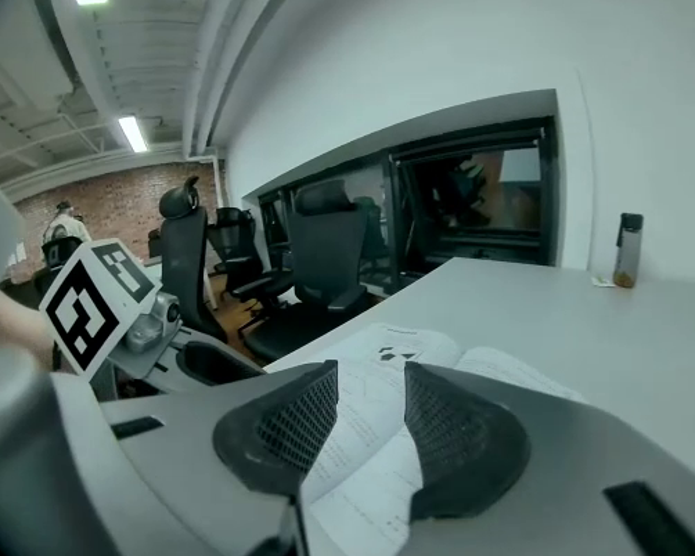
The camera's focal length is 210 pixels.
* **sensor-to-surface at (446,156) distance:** 3.0 feet.
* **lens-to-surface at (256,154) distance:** 6.6 feet.
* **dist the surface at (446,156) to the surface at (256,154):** 6.6 feet.
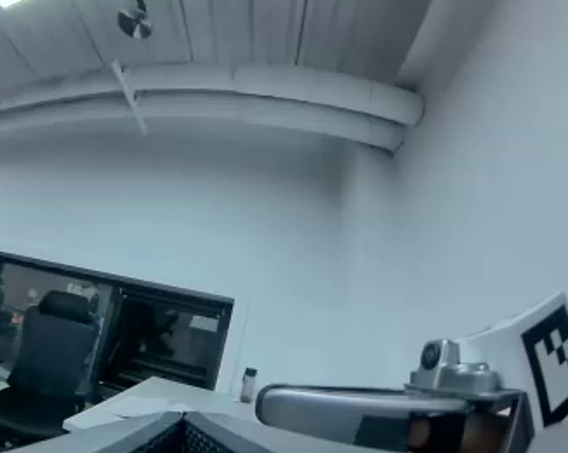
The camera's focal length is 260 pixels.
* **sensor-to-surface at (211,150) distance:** 6.8 feet.
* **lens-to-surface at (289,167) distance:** 7.0 feet.
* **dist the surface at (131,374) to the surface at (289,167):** 6.9 feet.
